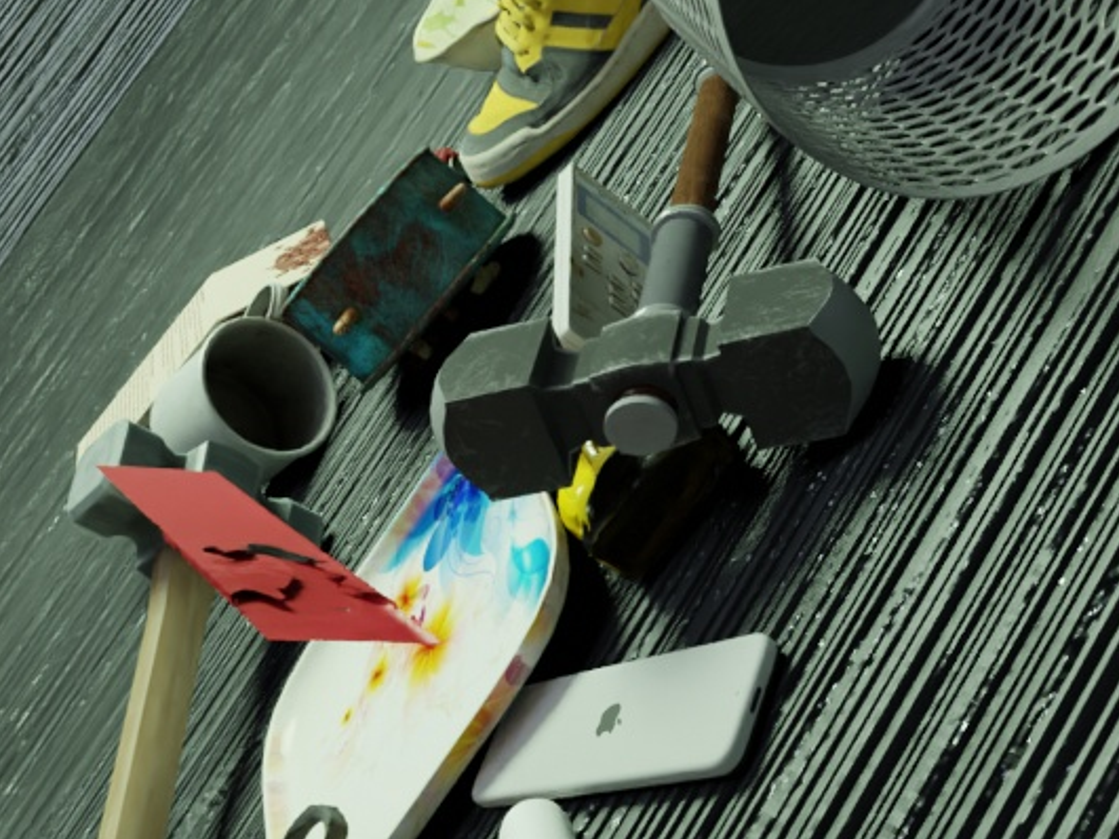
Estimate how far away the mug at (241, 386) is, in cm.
107.7
